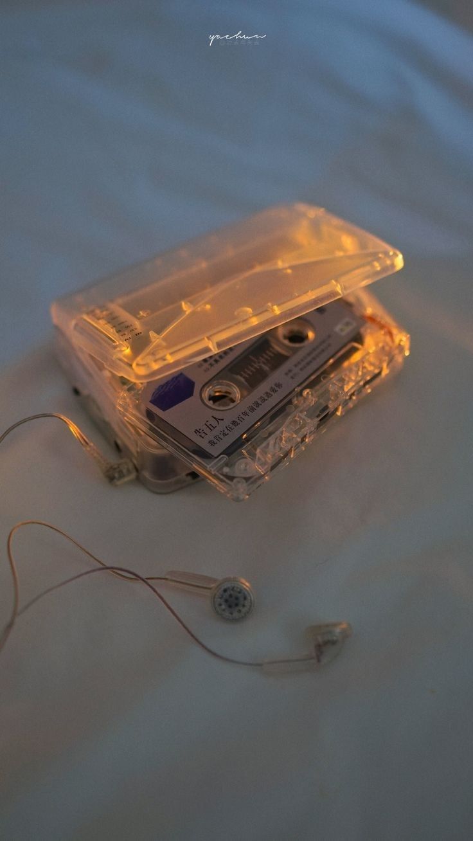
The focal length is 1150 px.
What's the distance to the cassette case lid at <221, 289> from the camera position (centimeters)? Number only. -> 44.4
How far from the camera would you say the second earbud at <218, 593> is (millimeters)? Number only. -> 392
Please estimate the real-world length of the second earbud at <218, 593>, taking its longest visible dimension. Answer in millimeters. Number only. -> 32
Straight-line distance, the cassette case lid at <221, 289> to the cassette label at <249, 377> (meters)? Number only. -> 0.036
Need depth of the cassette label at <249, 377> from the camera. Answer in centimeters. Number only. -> 44.0
